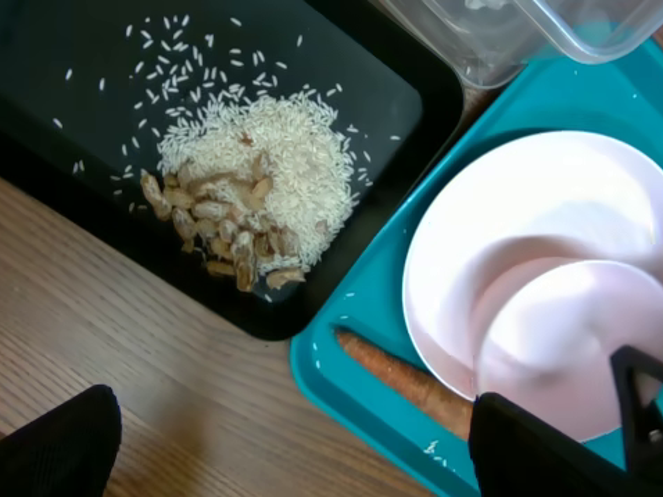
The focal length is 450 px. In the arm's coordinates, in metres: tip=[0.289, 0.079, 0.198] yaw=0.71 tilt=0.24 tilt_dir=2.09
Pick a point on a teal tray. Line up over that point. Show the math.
Teal tray: pixel (630, 99)
Where the gripper would land: (281, 239)
Gap right in the picture ≈ 0.218 m
Gap up in the picture ≈ 0.087 m
Picture right, in the arm's axes = (cos(yaw), sin(yaw)) = (cos(0.71), sin(0.71)) = (0.758, 0.652)
Picture up, in the arm's axes = (-sin(yaw), cos(yaw)) = (-0.652, 0.758)
Move = gap right × picture right + gap up × picture up = 0.218 × (0.758, 0.652) + 0.087 × (-0.652, 0.758) = (0.109, 0.208) m
Goal = tip + move = (0.289, 0.079) + (0.109, 0.208) = (0.398, 0.287) m
Length of the move = √(0.109² + 0.208²) = 0.235 m
Lined up to begin with (within 0.02 m)? 0.235 ≥ 0.02, so no
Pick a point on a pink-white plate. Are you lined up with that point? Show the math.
Pink-white plate: pixel (565, 196)
Where the gripper would land: (281, 239)
Gap right in the picture ≈ 0.180 m
Gap up in the picture ≈ 0.026 m
Picture right, in the arm's axes = (cos(yaw), sin(yaw)) = (cos(0.71), sin(0.71)) = (0.758, 0.652)
Picture up, in the arm's axes = (-sin(yaw), cos(yaw)) = (-0.652, 0.758)
Move = gap right × picture right + gap up × picture up = 0.180 × (0.758, 0.652) + 0.026 × (-0.652, 0.758) = (0.119, 0.137) m
Goal = tip + move = (0.289, 0.079) + (0.119, 0.137) = (0.408, 0.216) m
Length of the move = √(0.119² + 0.137²) = 0.181 m
Lined up (within 0.02 m)? 0.181 ≥ 0.02, so no
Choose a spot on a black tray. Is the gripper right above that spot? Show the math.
Black tray: pixel (386, 70)
Where the gripper would land: (281, 239)
Gap right in the picture ≈ 0.063 m
Gap up in the picture ≈ 0.100 m
Picture right, in the arm's axes = (cos(yaw), sin(yaw)) = (cos(0.71), sin(0.71)) = (0.758, 0.652)
Picture up, in the arm's axes = (-sin(yaw), cos(yaw)) = (-0.652, 0.758)
Move = gap right × picture right + gap up × picture up = 0.063 × (0.758, 0.652) + 0.100 × (-0.652, 0.758) = (-0.017, 0.117) m
Goal = tip + move = (0.289, 0.079) + (-0.017, 0.117) = (0.272, 0.196) m
Length of the move = √((-0.017)² + 0.117²) = 0.118 m
Lined up (within 0.02 m)? 0.118 ≥ 0.02, so no
